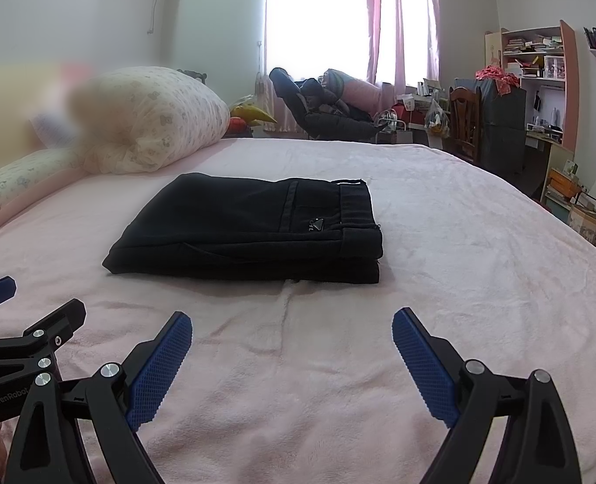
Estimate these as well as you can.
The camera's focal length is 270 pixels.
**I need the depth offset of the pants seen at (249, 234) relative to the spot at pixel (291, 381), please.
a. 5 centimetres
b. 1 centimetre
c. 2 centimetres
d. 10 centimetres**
d

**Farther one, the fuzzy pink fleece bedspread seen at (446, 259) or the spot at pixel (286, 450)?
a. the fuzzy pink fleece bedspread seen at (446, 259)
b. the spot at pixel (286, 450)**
a

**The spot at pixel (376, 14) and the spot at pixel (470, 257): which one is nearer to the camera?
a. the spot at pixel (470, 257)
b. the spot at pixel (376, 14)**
a

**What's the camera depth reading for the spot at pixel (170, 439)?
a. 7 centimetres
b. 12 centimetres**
b

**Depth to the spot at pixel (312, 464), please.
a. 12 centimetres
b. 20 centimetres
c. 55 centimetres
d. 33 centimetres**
a

